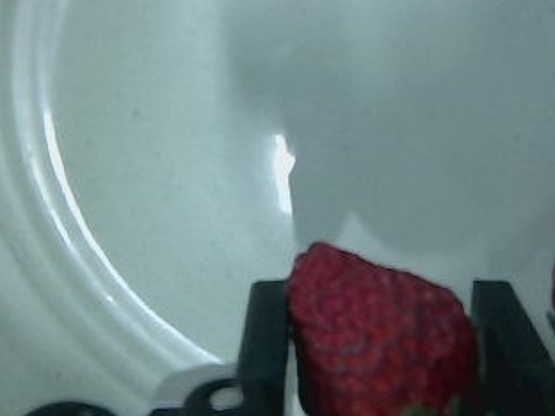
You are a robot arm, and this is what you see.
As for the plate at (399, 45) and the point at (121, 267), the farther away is the point at (121, 267).
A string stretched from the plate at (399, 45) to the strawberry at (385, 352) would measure 5.2 centimetres.
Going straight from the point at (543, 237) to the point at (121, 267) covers 8.5 centimetres.
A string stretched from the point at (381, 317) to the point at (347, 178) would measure 3.2 centimetres.
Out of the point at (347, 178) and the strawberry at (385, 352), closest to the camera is the strawberry at (385, 352).
